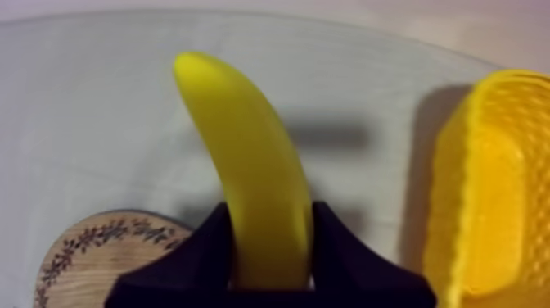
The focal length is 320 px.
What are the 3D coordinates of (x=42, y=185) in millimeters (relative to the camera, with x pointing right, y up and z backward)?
(-294, -37, -306)

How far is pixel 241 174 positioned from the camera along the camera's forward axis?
0.365 feet

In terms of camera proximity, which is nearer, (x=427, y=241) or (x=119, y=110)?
(x=427, y=241)

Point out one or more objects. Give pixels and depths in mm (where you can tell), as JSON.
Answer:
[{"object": "basket", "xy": [483, 187], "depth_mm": 285}, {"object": "banana", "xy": [246, 147]}]

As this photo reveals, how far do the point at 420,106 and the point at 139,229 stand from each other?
0.31 m

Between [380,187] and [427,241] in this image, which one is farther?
[380,187]

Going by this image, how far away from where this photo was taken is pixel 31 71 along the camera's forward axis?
342 mm

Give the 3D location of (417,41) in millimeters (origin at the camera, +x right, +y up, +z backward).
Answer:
(154, 132, -329)

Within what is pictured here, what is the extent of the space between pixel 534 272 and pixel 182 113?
424mm

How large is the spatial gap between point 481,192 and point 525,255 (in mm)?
98

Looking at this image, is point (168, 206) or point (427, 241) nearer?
point (427, 241)

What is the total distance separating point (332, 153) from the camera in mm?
304

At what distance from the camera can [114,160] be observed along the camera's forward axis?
0.31 metres

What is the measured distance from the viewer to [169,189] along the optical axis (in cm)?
30.1

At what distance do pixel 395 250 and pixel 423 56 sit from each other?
0.21 m

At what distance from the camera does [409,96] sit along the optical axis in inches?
12.39

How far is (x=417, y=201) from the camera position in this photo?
11.44 inches

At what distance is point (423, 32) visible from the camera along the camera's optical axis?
1.062 feet
